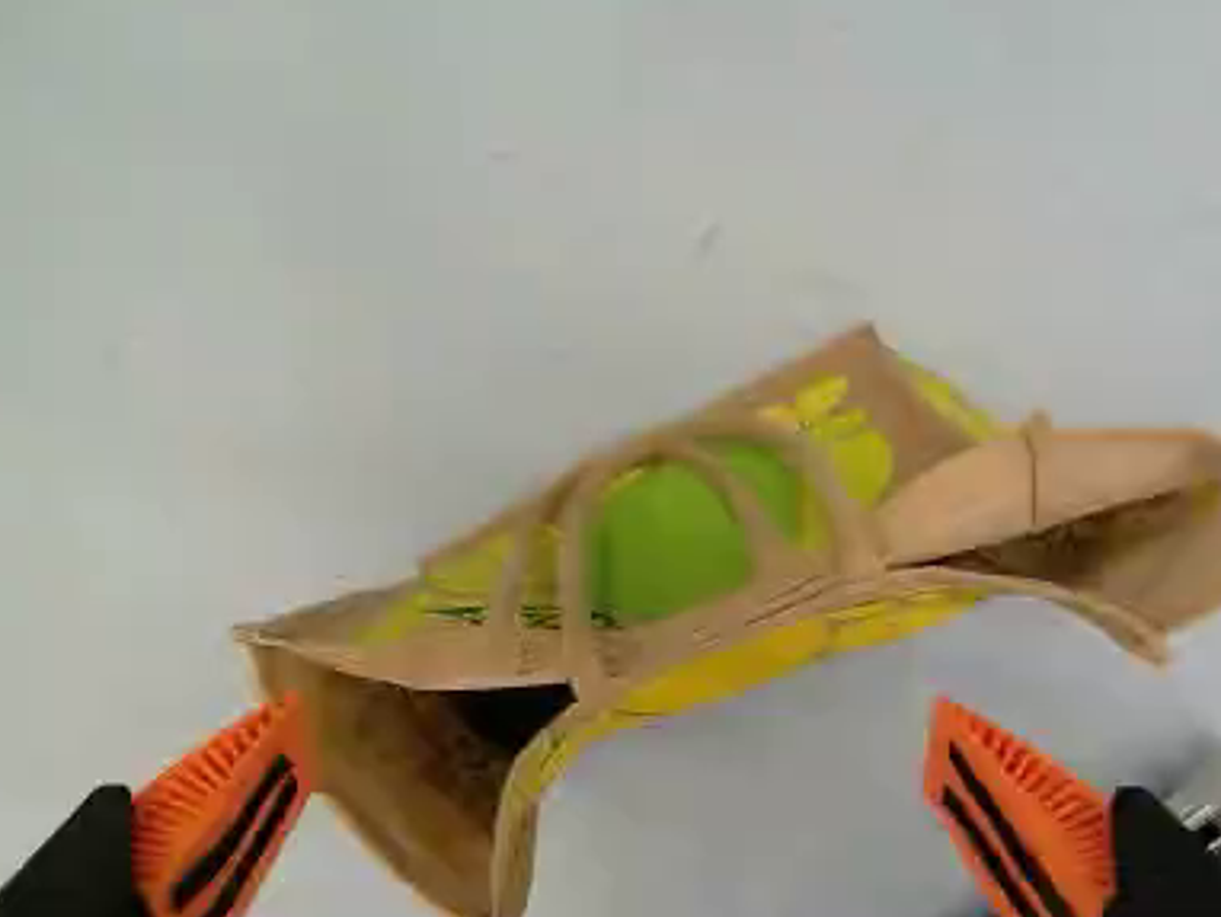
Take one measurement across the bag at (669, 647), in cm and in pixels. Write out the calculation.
Actual span ≈ 39.4 cm
Endpoints: (333, 799), (1149, 431)
Span in pixels = √((1149 - 333)² + (799 - 431)²) = 895 px
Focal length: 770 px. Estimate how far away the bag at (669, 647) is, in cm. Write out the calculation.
Distance = focal length × actual span / span in pixels = 770 × 39.4 / 895 = 33.9 cm
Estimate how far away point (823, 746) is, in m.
0.660
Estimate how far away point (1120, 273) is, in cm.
52.8
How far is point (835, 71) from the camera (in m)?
0.526
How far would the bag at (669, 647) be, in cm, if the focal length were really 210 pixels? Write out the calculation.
Distance = focal length × actual span / span in pixels = 210 × 39.4 / 895 = 9.2 cm
